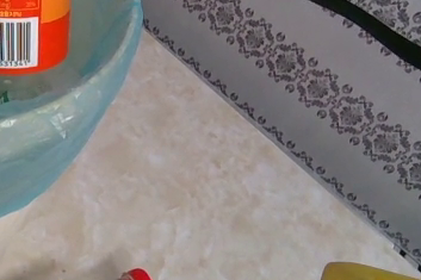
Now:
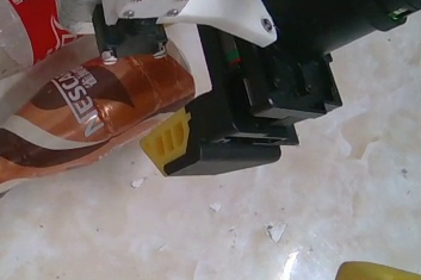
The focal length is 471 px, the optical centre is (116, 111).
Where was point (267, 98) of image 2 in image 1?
moved
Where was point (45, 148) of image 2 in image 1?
out of view
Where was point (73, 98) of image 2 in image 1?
out of view
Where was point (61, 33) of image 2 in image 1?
out of view
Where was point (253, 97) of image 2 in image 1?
moved
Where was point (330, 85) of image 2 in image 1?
moved
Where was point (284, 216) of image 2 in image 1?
out of view
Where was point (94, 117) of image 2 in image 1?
out of view
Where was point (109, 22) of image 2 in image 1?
moved
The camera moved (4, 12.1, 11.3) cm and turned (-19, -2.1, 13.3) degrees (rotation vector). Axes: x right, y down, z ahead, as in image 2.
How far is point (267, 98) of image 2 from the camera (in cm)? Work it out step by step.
Match in image 1: it moved, so can't triangulate
Estimated depth ≈ 17.2 cm
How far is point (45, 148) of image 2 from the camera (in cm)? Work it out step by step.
Match in image 1: out of view, so can't triangulate
Estimated depth ≈ 26.0 cm
